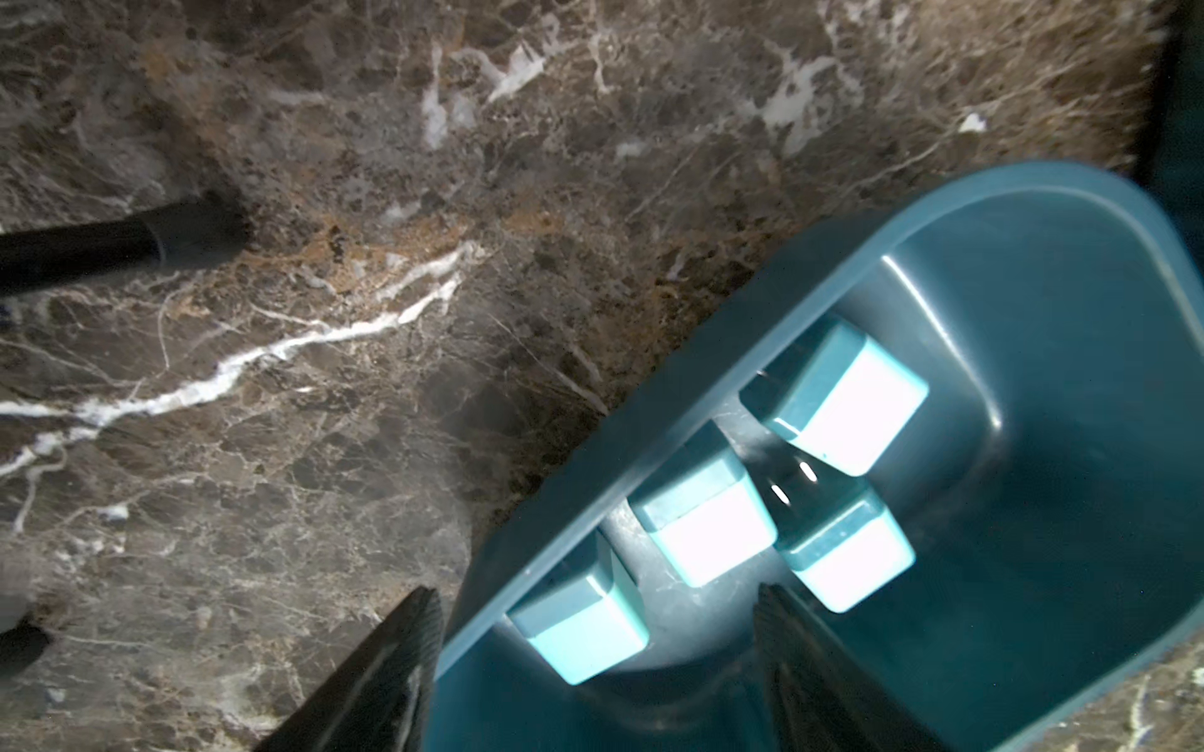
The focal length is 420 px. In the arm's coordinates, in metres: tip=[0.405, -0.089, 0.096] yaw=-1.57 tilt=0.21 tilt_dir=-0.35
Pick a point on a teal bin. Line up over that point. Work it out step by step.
Teal bin: at (1022, 286)
Spot straight below the gripper: (581, 457)
Offset right in the picture ≈ 0.135 m
Offset up in the picture ≈ 0.061 m
Picture right, in the arm's axes = (cos(yaw), sin(yaw)) = (cos(-1.57), sin(-1.57)) = (0.001, -1.000)
Picture up, in the arm's axes = (-sin(yaw), cos(yaw)) = (1.000, 0.001)
Move = offset right · picture right + offset up · picture up = 0.135 · (0.001, -1.000) + 0.061 · (1.000, 0.001) = (0.061, -0.135) m
New position = tip + move = (0.405, -0.089) + (0.061, -0.135) = (0.466, -0.224) m
Distance to move = √(0.061² + (-0.135)²) = 0.148 m
Already lined up (within 0.02 m)? 0.148 ≥ 0.02, so no
